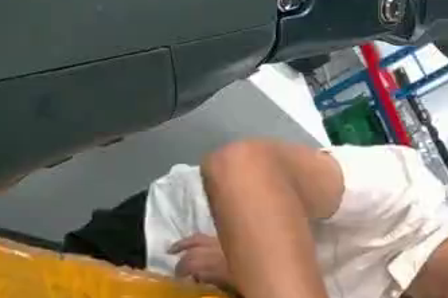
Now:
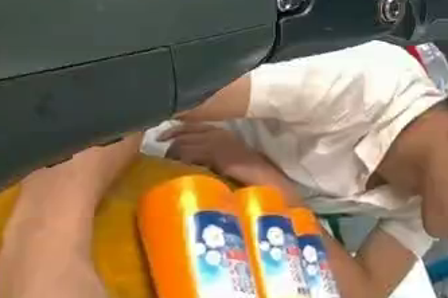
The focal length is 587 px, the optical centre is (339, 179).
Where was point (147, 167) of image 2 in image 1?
[157, 285]
